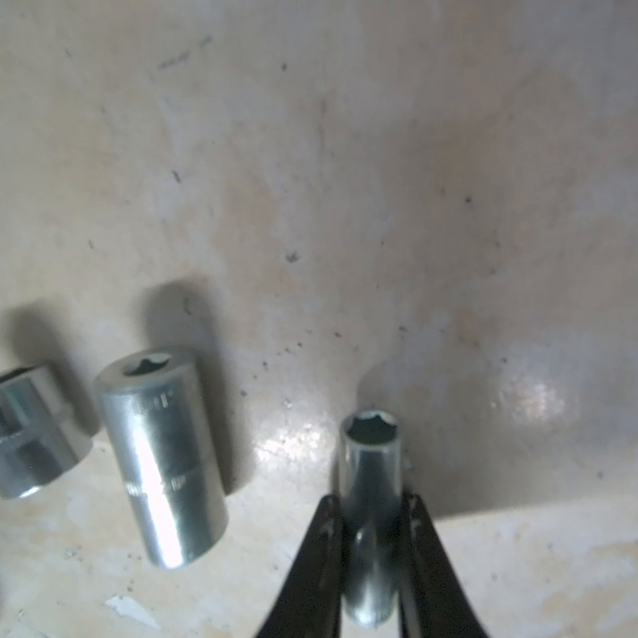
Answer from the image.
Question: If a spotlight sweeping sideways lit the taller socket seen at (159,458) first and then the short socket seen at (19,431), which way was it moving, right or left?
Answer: left

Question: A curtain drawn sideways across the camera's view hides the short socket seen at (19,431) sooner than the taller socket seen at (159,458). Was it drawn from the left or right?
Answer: left

